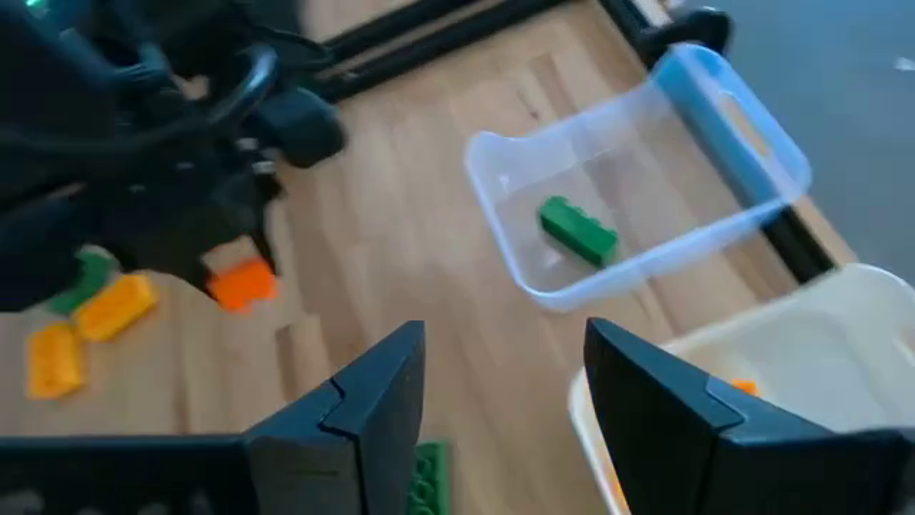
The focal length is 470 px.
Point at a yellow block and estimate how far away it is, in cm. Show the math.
Position in the image: (55, 348)
Edges: (55, 324), (55, 398)
Apparent size = 398 − 324 = 74 px
Actual size ≈ 7.0 cm
Distance from the camera = focal length × actual size ÷ apparent size = 470 × 7.0 ÷ 74 = 44.5 cm
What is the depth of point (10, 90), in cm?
14.4
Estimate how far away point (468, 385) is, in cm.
36.2
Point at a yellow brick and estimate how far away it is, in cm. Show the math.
Position in the image: (122, 302)
Edges: (102, 290), (127, 325)
Apparent size = √((127 − 102)² + (325 − 290)²) = 43 px
Actual size ≈ 4.1 cm
Distance from the camera = focal length × actual size ÷ apparent size = 470 × 4.1 ÷ 43 = 44.8 cm
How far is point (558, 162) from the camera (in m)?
0.416
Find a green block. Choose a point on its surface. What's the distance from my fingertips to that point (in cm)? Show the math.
Where the fingertips would meet: pixel (511, 337), depth ≈ 10.9 cm
Green block: pixel (576, 229), depth ≈ 35.3 cm
Forward = object depth − fingertip depth = 35.3 − 10.9 = 24.4 cm
Right of the fingertips ≈ 7.3 cm
Down from the fingertips ≈ -4.0 cm
Distance = √(forward² + right² + down²) = √(24.4² + 7.3² + (-4.0)²) = 25.8 cm
